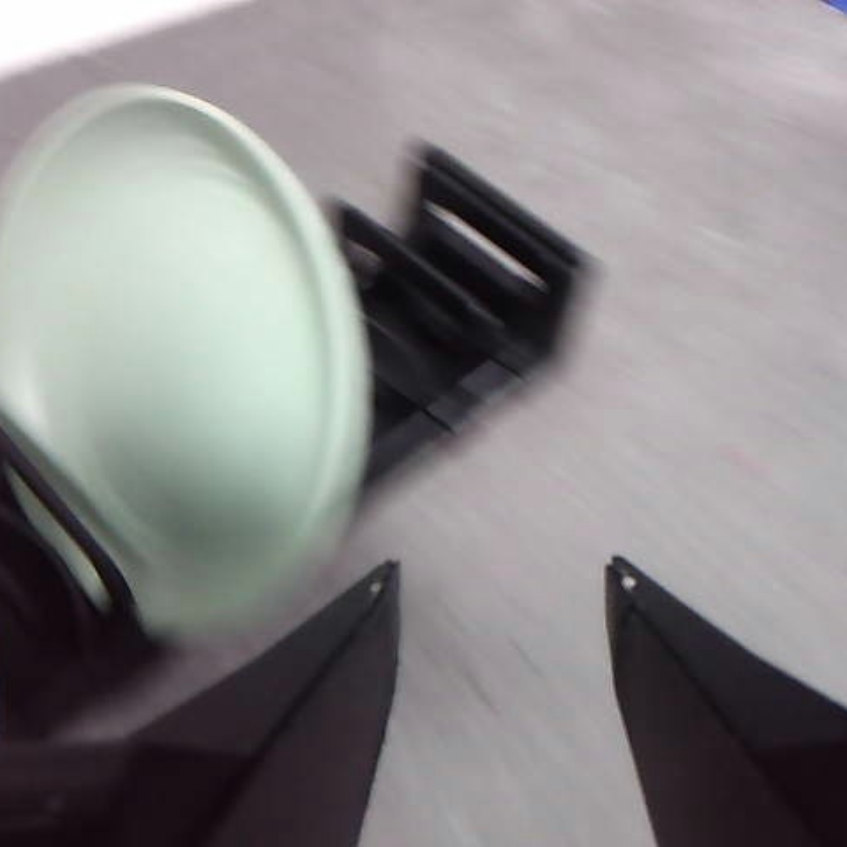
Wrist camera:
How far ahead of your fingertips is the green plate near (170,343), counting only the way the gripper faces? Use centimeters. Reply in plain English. About 17.4 cm along the axis.
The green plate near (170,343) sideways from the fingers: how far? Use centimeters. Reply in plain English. Around 12.3 cm to the left.
